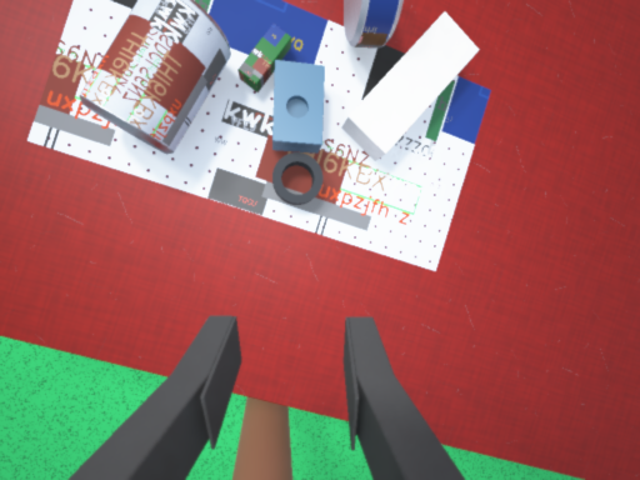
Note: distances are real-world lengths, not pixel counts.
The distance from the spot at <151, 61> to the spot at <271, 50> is 11.2 centimeters.
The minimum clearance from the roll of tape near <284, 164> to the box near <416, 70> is 4.8 centimeters.
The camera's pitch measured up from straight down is 8 deg.
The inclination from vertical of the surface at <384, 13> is 34 deg.
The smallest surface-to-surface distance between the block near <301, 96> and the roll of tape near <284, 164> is 0.5 centimeters.
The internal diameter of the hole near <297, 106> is 2.0 centimeters.
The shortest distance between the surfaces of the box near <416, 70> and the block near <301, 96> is 2.3 centimeters.
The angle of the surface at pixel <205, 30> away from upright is 47 deg.
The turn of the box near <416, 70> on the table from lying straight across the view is 48 deg.
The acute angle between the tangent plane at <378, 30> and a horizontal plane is 76 deg.
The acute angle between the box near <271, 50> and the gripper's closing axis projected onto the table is 55 deg.
